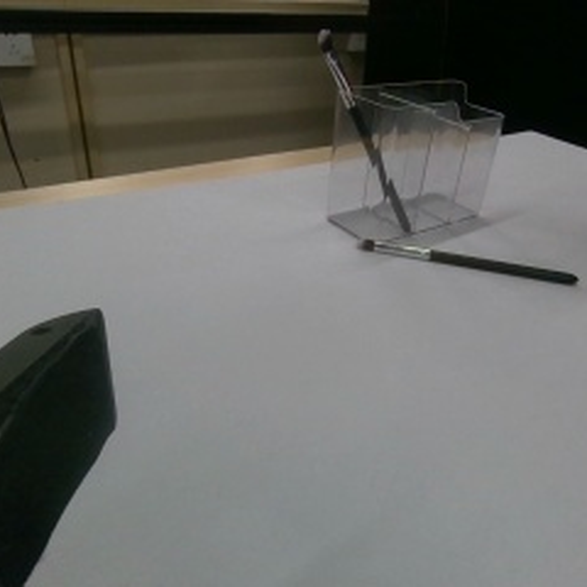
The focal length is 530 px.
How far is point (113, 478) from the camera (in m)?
0.205
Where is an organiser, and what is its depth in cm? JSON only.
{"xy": [431, 133], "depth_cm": 36.6}
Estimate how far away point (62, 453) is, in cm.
7.6
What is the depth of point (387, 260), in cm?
37.5
